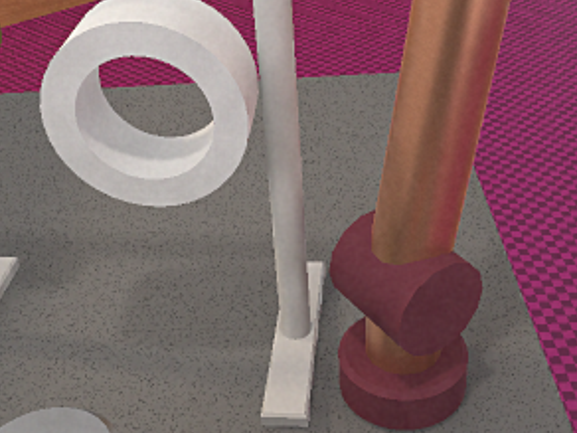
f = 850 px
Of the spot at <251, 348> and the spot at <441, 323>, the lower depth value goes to the spot at <441, 323>.
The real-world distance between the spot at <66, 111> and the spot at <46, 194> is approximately 35 centimeters.
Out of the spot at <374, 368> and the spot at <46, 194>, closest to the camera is the spot at <374, 368>.
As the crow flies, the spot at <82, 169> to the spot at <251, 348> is 20 centimeters.
